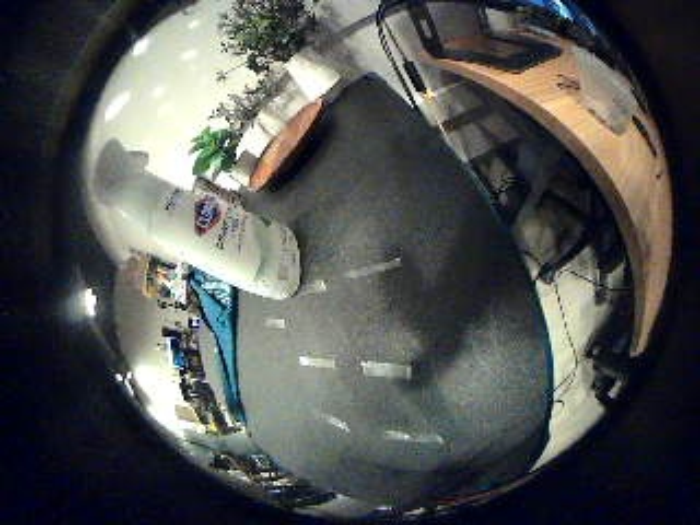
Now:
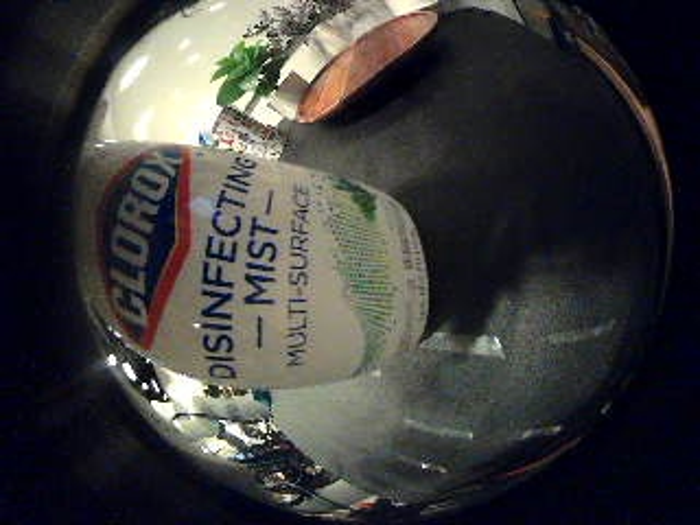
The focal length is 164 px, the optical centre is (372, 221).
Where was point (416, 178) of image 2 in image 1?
[300, 214]
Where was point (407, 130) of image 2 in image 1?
[301, 189]
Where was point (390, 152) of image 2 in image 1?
[293, 203]
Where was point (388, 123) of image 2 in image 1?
[294, 186]
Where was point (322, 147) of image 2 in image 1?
[265, 205]
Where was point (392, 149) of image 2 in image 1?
[294, 201]
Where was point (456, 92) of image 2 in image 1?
[324, 161]
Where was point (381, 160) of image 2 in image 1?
[289, 208]
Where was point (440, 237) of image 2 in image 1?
[305, 238]
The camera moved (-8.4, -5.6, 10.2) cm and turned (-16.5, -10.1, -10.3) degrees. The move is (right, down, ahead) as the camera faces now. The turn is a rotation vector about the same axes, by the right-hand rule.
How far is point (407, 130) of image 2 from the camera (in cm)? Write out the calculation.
Match in image 1: (301, 189)
Lens distortion: too large to triangulate
Depth ~ 12.9 cm
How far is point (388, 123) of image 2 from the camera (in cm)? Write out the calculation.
Match in image 1: (294, 186)
Lens distortion: too large to triangulate
Depth ~ 14.6 cm
